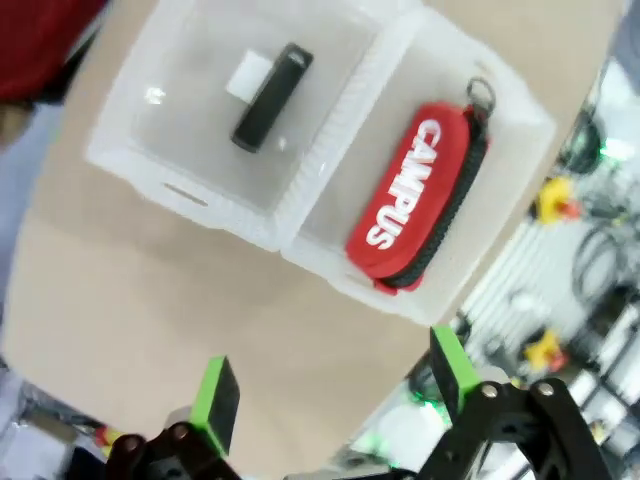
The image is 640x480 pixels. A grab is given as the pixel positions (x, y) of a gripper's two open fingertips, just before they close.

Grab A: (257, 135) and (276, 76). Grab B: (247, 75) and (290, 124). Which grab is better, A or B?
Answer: B

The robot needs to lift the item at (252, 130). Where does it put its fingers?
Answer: [[249, 85], [292, 110]]

